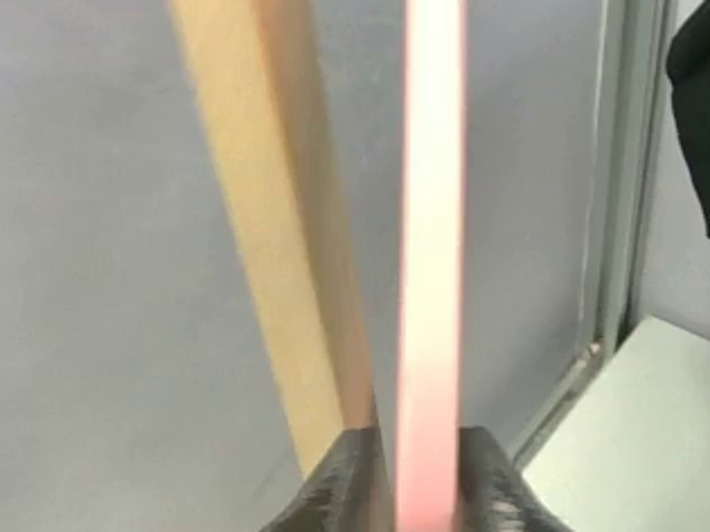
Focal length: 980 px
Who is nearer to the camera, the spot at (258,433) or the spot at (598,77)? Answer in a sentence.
In the comparison between the spot at (258,433) and the spot at (598,77), the closer to the camera is the spot at (258,433).
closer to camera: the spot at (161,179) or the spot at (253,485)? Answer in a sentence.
In the comparison between the spot at (161,179) and the spot at (253,485), the closer to the camera is the spot at (161,179).
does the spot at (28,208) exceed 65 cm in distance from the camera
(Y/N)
N.
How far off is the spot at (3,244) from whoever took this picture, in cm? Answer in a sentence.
By my estimate, the spot at (3,244) is 29.4 cm from the camera.
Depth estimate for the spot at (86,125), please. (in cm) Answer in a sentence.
The camera depth at the spot at (86,125) is 30.2 cm.
